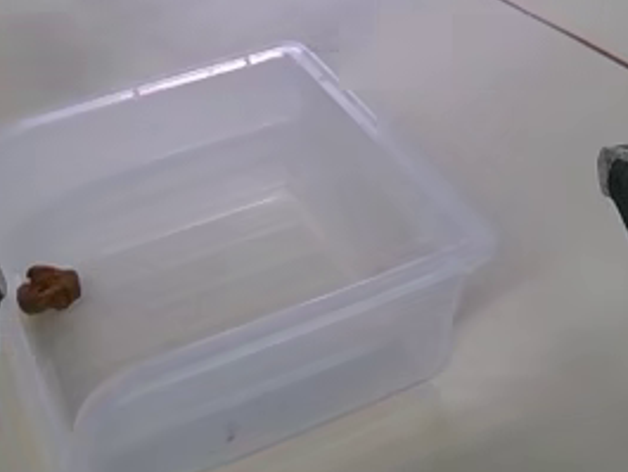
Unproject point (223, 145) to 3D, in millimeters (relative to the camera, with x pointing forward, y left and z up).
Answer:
(292, 29, 28)

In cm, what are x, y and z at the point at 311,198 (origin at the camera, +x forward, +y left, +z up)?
(28.0, 0.1, 1.1)

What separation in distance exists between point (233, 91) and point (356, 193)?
0.170 feet

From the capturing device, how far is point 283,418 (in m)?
0.21

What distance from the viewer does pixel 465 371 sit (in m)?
0.23

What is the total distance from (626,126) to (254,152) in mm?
120

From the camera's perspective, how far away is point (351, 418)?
0.22 metres

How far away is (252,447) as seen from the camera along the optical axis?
0.685 feet

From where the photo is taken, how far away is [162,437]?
0.626ft

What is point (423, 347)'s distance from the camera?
220 millimetres

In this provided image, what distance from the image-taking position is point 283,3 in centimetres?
37.4

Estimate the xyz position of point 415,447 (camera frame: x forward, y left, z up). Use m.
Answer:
(0.218, -0.023, -0.048)

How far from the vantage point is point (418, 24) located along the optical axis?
0.36 m

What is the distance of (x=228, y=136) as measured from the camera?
0.29 m
